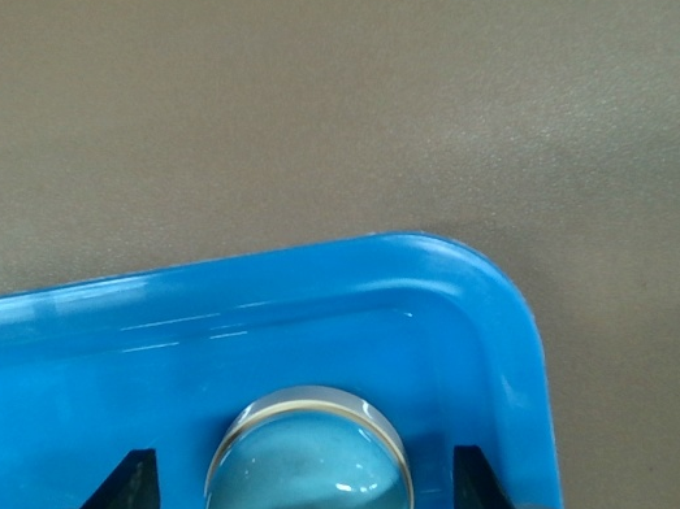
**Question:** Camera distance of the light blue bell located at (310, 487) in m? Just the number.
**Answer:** 0.126

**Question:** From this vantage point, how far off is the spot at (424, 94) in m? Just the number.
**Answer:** 0.156

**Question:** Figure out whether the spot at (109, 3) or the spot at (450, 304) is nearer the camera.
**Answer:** spot at (450, 304)

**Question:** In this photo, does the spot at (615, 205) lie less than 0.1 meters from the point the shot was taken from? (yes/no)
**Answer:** no

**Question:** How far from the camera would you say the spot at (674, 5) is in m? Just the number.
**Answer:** 0.153

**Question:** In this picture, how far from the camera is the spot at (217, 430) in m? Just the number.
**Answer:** 0.160

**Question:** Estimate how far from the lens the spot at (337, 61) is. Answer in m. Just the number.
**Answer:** 0.157

